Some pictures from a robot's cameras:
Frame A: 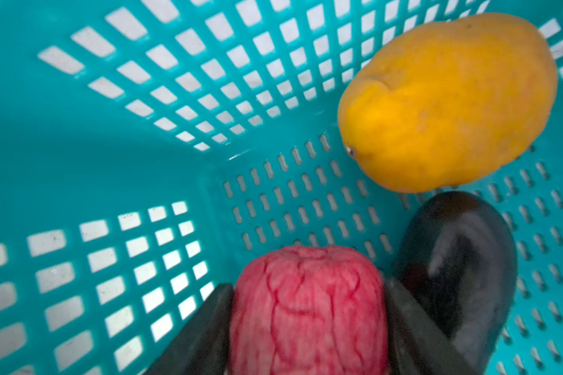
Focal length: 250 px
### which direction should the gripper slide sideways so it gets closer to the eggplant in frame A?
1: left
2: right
2

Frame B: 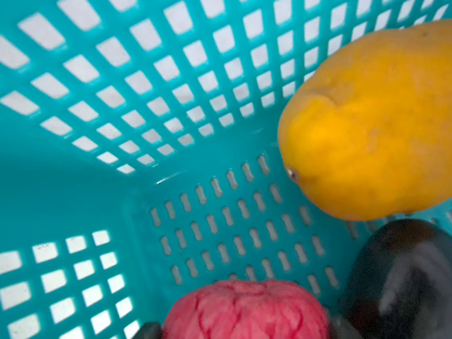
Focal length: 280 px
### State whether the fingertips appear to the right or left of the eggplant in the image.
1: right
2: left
2

